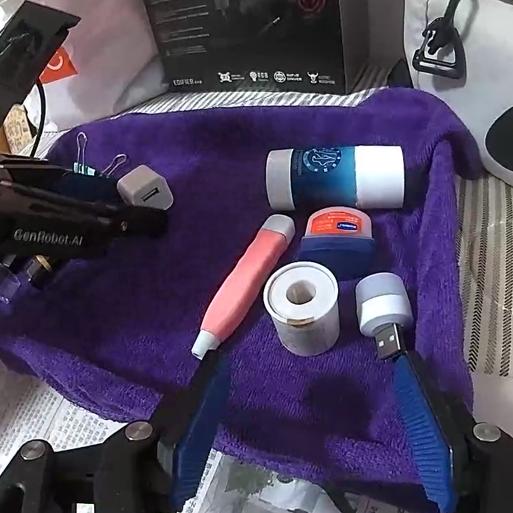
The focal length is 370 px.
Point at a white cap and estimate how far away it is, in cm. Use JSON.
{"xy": [280, 161], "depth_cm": 19.8}
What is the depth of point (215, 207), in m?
0.233
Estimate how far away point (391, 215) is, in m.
0.209
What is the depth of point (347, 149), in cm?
19.7
